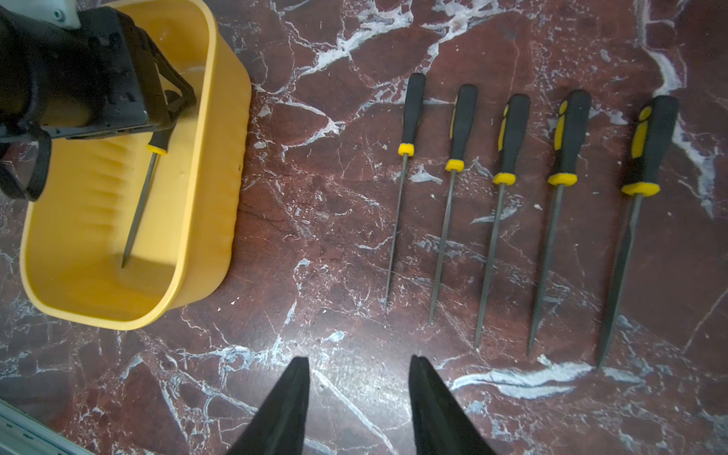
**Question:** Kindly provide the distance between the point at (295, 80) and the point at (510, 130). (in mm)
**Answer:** 193 millimeters.

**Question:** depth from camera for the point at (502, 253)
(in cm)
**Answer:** 19.1 centimeters.

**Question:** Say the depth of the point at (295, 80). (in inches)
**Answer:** 9.7 inches.

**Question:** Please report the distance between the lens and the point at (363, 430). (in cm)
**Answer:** 19.8 centimeters.

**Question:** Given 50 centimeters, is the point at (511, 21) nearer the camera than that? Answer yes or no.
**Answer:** Yes.

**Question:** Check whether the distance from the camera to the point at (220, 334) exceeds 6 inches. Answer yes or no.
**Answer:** Yes.

